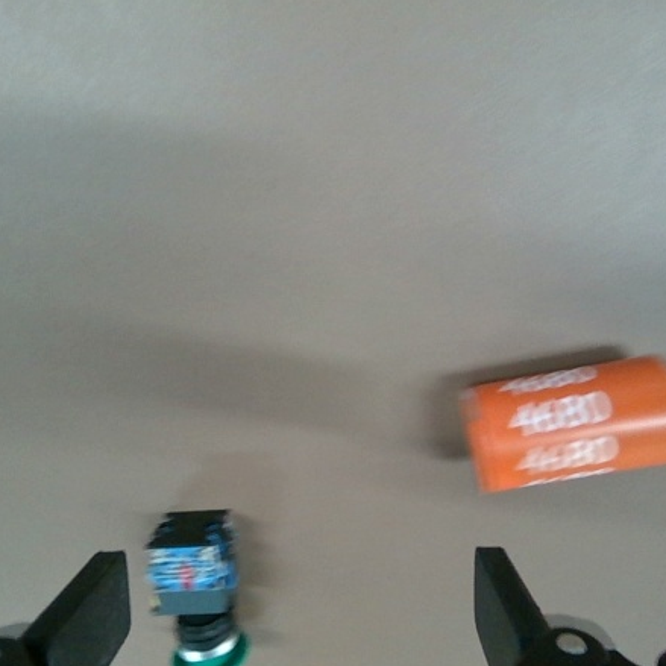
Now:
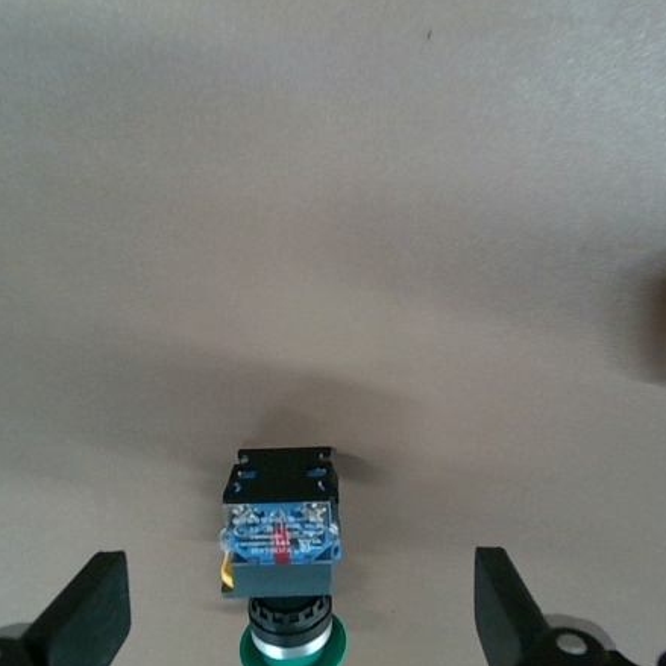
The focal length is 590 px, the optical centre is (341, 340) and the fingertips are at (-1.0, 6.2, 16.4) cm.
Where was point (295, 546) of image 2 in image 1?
[196, 577]
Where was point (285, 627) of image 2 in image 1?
[197, 636]
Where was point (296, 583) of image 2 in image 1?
[200, 604]
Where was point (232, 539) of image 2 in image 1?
[152, 573]
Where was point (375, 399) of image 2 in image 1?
[253, 475]
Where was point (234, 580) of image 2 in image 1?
[158, 602]
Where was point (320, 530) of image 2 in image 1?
[213, 566]
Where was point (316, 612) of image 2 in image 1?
[218, 625]
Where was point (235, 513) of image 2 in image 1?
[154, 555]
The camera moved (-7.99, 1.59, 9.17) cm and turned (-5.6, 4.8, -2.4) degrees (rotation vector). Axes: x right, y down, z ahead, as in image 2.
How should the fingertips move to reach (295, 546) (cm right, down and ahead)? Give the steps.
In image 1: (196, 577)
Lens distortion: small
Without the rotation = (196, 577) rotated by (5.6, -4.8, 2.4) degrees = (140, 510)
Disparity in x = 140 - 295 = -155 px
Pixels from centre = 140 - 341 = -201 px
Depth = (focal length * move right - pixels from centre * move ahead) / disparity = (590 * (-7.99) - (-201) * 9.17) / (-155) = (-4714.1 - (-1843.17)) / (-155) = -2870.93 / (-155) = 18.5 cm
Right of the camera = (x - centre x) * depth / focal length = (295 - 341) * 18.5 / 590 = -1.4 cm
Down from the camera = (y - centre y) * depth / focal length = (546 - 340) * 18.5 / 590 = 6.5 cm
From the fingertips = (right, down, depth) - fingertips = (-1.4, 6.5, 18.5) - (-1.0, 6.2, 16.4) = (-0.4, 0.3, 2.1) cm
Between the fingers? no
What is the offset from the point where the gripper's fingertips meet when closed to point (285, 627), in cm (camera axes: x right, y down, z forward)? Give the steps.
In image 1: (197, 636)
Lens distortion: small
Without the rotation = (197, 636) rotated by (5.6, -4.8, 2.4) degrees = (140, 566)
Disparity in x = 140 - 285 = -145 px
Pixels from centre = 140 - 341 = -201 px
Depth = (focal length * move right - pixels from centre * move ahead) / disparity = (590 * (-7.99) - (-201) * 9.17) / (-145) = (-4714.1 - (-1843.17)) / (-145) = -2870.93 / (-145) = 19.8 cm
Right of the camera = (x - centre x) * depth / focal length = (285 - 341) * 19.8 / 590 = -1.9 cm
Down from the camera = (y - centre y) * depth / focal length = (627 - 340) * 19.8 / 590 = 9.6 cm
From the fingertips = (right, down, depth) - fingertips = (-1.9, 9.6, 19.8) - (-1.0, 6.2, 16.4) = (-0.9, 3.4, 3.4) cm
Between the fingers? no
